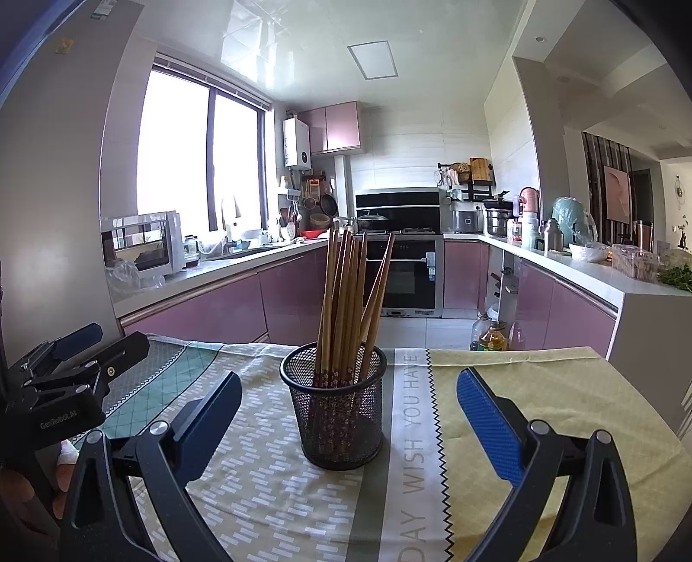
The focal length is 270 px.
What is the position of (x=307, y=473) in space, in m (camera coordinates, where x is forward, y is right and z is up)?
(0.201, -0.036, -0.157)

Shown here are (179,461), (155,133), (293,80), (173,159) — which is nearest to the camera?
(179,461)

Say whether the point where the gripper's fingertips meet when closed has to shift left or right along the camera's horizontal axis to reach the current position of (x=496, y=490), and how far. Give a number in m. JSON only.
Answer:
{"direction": "right", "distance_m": 0.124}

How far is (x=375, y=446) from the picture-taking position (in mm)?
218

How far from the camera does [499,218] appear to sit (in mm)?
1750

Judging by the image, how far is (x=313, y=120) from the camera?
7.904 ft

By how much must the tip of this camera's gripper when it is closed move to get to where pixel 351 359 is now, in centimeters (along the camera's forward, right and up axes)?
(10.3, 0.3, -1.7)

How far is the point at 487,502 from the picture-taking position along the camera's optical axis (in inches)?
5.67

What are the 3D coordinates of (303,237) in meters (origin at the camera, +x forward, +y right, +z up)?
(2.270, -0.380, 0.542)

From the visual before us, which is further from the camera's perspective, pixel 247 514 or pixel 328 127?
pixel 328 127

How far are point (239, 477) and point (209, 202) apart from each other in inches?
74.89

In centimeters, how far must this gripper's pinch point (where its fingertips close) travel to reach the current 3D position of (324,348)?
11.0

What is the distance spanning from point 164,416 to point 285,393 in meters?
0.17

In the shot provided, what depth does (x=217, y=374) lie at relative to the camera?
36.6 cm

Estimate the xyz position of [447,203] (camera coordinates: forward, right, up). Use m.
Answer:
(2.522, 1.050, 1.002)

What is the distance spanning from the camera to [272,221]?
2.36 m

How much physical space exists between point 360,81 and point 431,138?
3.347 feet

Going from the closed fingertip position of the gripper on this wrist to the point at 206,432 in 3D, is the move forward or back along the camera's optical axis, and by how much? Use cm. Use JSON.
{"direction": "back", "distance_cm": 5.5}

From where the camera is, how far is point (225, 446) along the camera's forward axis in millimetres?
229

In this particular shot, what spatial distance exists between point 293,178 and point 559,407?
2747mm

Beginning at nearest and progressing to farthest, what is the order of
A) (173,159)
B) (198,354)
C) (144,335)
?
(144,335) → (198,354) → (173,159)

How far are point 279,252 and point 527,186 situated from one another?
1770 millimetres

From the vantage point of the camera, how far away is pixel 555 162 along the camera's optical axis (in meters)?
1.17

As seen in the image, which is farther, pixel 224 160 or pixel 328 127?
pixel 328 127

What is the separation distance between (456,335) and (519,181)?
1.38 meters

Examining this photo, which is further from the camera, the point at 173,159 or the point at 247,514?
the point at 173,159

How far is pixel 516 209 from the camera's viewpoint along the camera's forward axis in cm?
157.9
